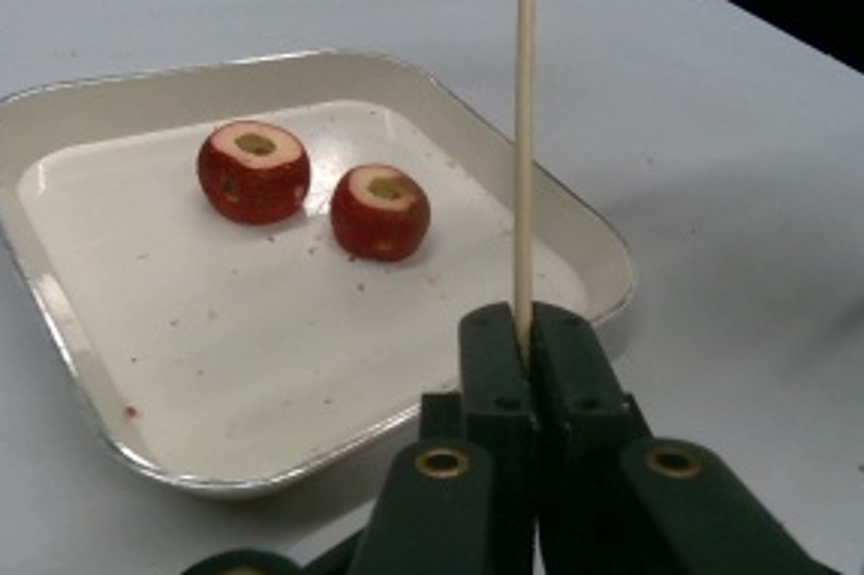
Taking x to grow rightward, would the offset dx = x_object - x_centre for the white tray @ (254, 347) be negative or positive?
negative
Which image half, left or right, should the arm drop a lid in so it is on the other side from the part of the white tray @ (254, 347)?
right
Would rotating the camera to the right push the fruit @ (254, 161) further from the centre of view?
yes
